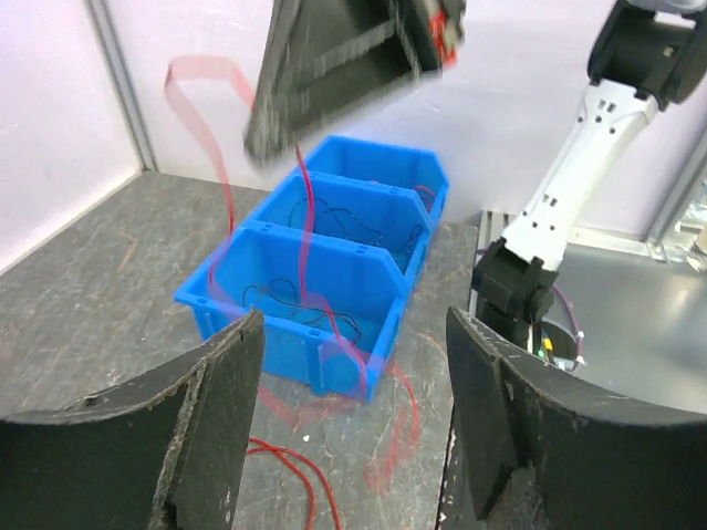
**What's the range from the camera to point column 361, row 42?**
183 mm

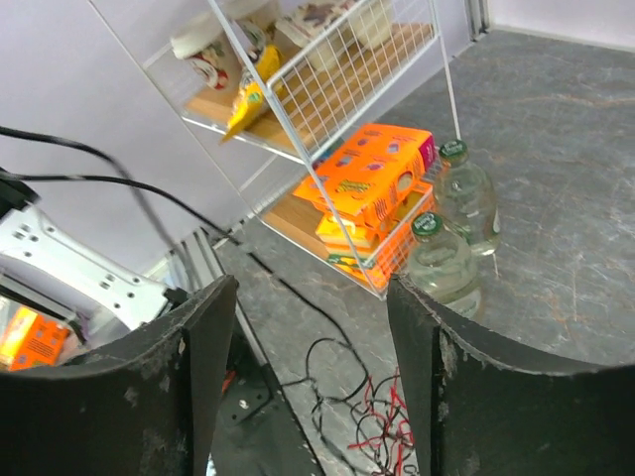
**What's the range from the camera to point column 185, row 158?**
677 mm

